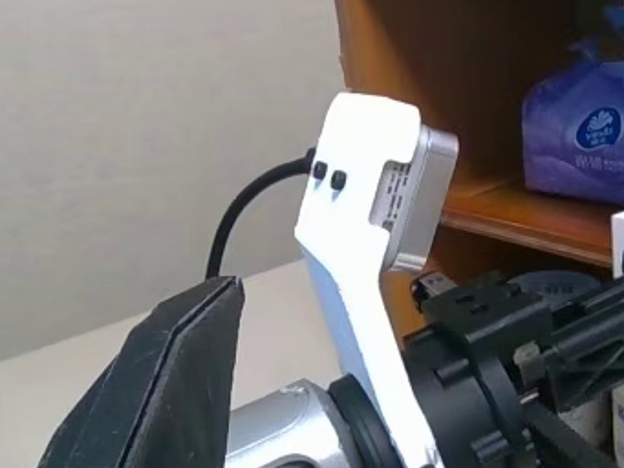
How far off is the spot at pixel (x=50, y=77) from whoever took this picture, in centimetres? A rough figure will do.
roughly 68 cm
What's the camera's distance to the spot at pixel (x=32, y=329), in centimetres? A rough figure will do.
roughly 74 cm
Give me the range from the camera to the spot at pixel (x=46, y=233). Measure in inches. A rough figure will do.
roughly 28 in
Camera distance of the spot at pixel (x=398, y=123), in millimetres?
roughly 191 mm
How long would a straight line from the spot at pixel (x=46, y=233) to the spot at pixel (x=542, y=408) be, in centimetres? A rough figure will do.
roughly 61 cm
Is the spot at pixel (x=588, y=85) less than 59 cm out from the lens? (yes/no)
yes
